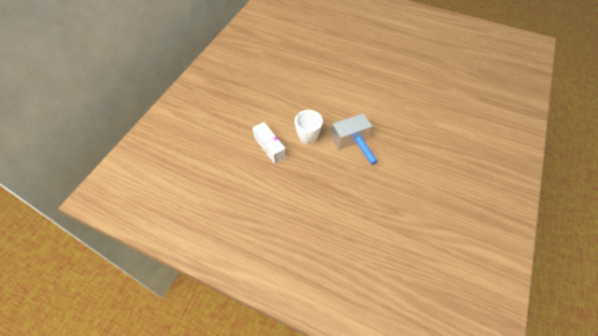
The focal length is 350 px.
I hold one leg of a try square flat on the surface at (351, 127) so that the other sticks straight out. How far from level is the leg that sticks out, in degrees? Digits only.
89
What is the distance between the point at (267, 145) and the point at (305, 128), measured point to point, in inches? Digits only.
3.6
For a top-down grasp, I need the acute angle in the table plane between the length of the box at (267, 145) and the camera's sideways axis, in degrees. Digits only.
56
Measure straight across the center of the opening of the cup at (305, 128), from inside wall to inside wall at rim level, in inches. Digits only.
1.8
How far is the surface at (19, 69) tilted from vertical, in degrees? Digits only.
0
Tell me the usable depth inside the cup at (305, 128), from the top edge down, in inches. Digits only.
1.9
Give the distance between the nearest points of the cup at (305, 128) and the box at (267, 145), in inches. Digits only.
1.5
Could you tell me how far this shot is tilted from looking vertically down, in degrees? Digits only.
33
